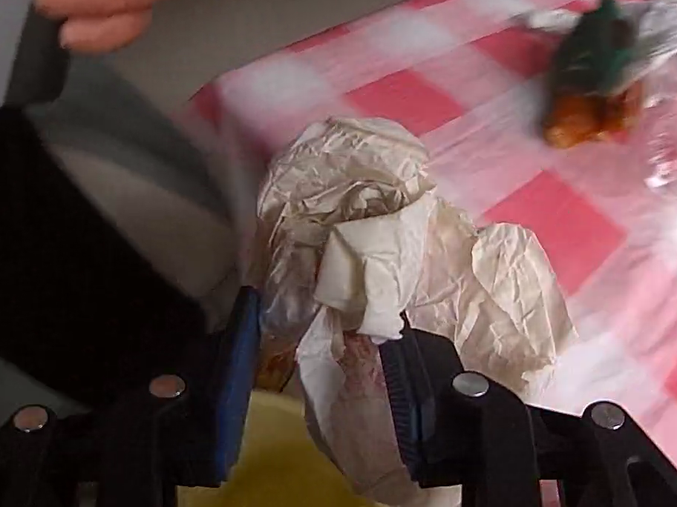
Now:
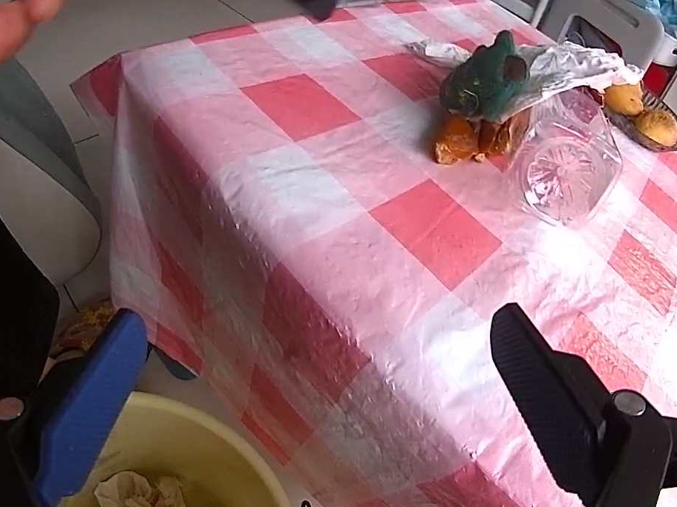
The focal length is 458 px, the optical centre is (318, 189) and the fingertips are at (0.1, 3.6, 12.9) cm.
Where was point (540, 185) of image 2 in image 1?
[661, 165]
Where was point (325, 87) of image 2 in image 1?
[430, 80]
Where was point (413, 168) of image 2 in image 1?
[528, 159]
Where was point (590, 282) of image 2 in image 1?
out of view
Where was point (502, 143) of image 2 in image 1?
[620, 118]
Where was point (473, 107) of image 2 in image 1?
[584, 82]
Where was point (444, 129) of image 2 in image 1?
[557, 110]
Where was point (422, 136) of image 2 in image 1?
[536, 120]
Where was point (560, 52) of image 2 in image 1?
[668, 6]
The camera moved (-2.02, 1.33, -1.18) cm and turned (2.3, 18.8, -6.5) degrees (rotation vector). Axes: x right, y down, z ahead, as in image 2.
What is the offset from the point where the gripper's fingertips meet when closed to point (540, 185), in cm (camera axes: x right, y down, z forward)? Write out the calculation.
Match in image 1: (661, 165)
Lens distortion: too large to triangulate
Depth ≈ 24.4 cm
Right of the camera ≈ 12.9 cm
Down from the camera ≈ -0.2 cm
From the fingertips = (right, down, depth) - fingertips = (12.9, -0.2, 24.4) - (0.1, 3.6, 12.9) = (12.8, -3.8, 11.5) cm
Is that point where the fingertips would close? no
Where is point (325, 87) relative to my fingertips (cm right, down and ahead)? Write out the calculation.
Match in image 1: (430, 80)
Lens distortion: too large to triangulate
Depth ≈ 29.6 cm
Right of the camera = (x - centre x) × depth / focal length = (325 - 318) × 29.6 / 458 = 0.5 cm
Down from the camera = (y - centre y) × depth / focal length = (87 - 189) × 29.6 / 458 = -6.6 cm
From the fingertips = (right, down, depth) - fingertips = (0.5, -6.6, 29.6) - (0.1, 3.6, 12.9) = (0.4, -10.2, 16.7) cm
Is that point where the fingertips would close? no
